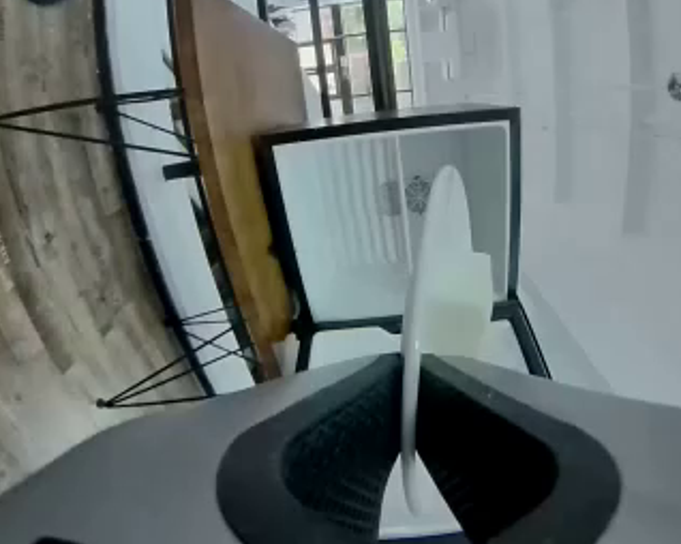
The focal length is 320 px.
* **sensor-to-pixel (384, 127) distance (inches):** 24.5
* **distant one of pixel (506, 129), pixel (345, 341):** pixel (345, 341)
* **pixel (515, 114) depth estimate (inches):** 21.6
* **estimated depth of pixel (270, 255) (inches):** 29.2
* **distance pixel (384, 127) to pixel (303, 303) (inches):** 18.6
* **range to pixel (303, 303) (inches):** 33.0
